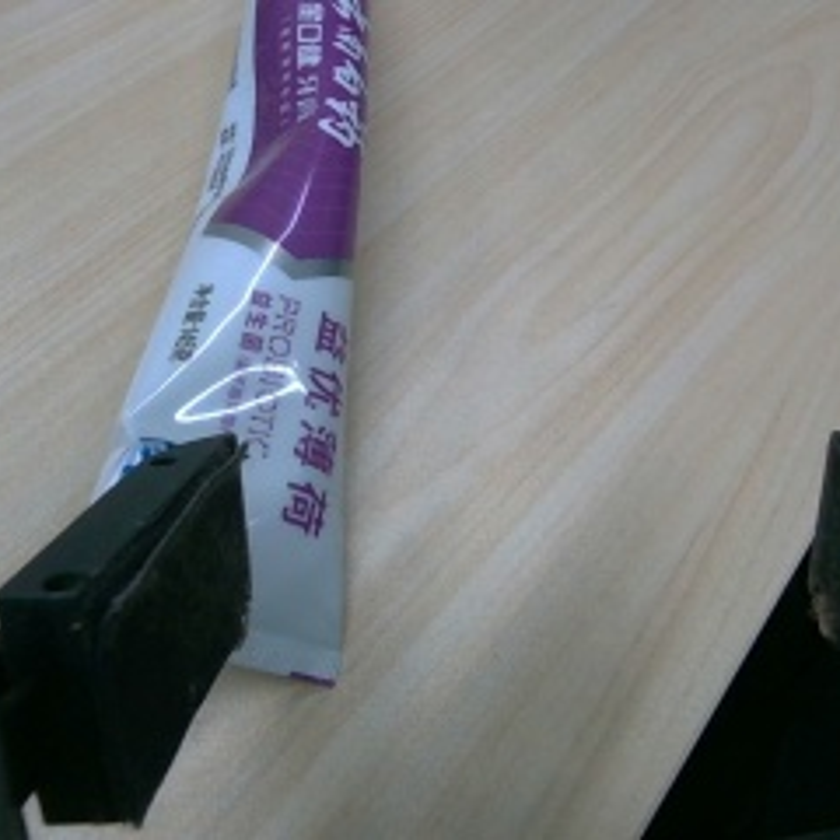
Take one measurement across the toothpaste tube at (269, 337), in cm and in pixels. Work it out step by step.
Actual span ≈ 3.2 cm
Edge pixels: (151, 333), (347, 341)
Span in pixels = √((347 - 151)² + (341 - 333)²) = 196 px
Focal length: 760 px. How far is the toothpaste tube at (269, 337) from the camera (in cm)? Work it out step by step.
Distance from the camera = focal length · actual span / span in pixels = 760 · 3.2 / 196 = 12.4 cm
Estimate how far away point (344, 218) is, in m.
0.140
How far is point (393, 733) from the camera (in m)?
0.118
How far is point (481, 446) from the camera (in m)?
0.145
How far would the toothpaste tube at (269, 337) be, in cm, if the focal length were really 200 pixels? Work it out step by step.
Distance from the camera = focal length · actual span / span in pixels = 200 · 3.2 / 196 = 3.3 cm
